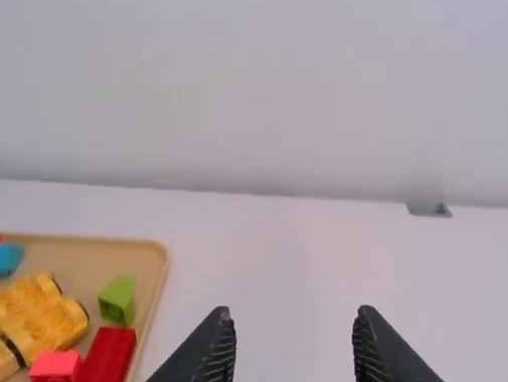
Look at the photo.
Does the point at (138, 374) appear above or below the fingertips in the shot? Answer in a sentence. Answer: In the shot, the point at (138, 374) is below the fingertips.
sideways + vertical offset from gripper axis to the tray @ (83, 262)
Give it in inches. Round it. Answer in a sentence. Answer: In the gripper frame, pointing the fingers straight at the tray @ (83, 262) calls for a shift of 9 inches left and 8 inches down.
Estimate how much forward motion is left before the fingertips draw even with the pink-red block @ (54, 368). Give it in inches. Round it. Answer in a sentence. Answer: The fingertips would come level with the pink-red block @ (54, 368) after a forward move of 6 inches.
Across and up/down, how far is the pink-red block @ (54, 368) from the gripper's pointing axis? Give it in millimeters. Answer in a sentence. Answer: The in-plane displacement from the gripper axis to the pink-red block @ (54, 368) amounts to 186 millimeters left and 191 millimeters down.
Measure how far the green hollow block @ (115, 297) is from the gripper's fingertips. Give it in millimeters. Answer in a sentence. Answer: The green hollow block @ (115, 297) is located 332 millimeters from the end effector's fingertips.
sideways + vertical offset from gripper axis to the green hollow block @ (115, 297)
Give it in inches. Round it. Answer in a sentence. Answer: The sideways and vertical offset from the gripper's axis to the green hollow block @ (115, 297) is 7 inches left and 7 inches down.
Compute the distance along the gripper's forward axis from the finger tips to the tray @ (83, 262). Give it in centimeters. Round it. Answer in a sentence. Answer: Depth-wise, along the approach, the tray @ (83, 262) lies in front of the fingers by 29 centimeters.
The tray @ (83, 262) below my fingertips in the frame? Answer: No.
